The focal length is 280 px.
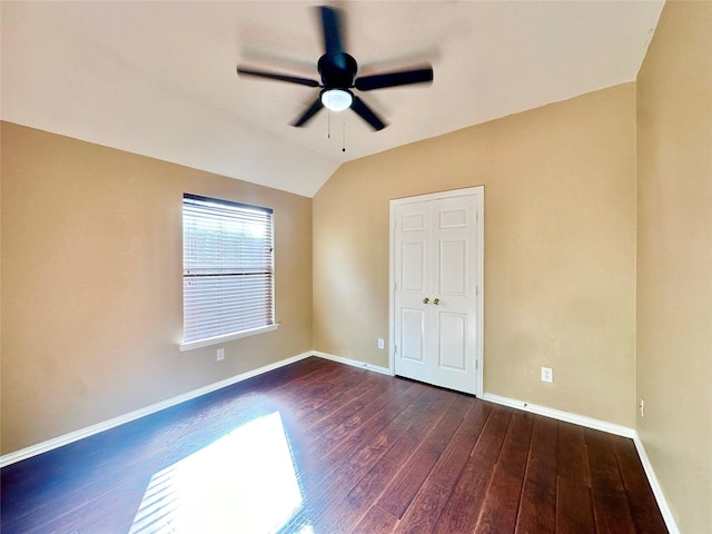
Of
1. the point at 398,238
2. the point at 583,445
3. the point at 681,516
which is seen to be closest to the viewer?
the point at 681,516

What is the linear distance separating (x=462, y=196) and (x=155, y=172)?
3.06 meters

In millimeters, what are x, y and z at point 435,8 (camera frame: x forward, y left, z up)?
(1546, -443, 1439)

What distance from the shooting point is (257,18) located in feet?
5.24

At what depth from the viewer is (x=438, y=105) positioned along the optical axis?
2492 millimetres

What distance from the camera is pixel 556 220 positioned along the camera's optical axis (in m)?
2.46

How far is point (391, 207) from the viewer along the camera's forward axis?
346 cm

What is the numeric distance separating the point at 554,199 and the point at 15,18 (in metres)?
3.84

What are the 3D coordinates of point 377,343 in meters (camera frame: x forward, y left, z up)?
(3.62, -0.28, -0.99)

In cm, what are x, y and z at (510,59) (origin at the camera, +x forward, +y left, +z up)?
(194, -108, 145)

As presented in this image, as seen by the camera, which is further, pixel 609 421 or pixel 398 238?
pixel 398 238

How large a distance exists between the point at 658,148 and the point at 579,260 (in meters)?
0.95

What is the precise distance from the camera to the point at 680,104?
1.38 m

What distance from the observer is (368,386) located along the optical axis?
10.4ft

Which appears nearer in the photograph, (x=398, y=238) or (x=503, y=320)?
(x=503, y=320)

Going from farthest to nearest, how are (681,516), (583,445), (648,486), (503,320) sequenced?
(503,320) > (583,445) > (648,486) > (681,516)

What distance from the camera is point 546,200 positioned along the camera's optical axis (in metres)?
2.50

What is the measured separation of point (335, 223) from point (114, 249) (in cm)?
247

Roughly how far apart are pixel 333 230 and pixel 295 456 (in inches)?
110

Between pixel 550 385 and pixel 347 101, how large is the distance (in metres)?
2.88

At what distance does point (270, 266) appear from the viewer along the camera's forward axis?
3.74m

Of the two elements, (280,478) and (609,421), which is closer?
(280,478)

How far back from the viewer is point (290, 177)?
12.2ft
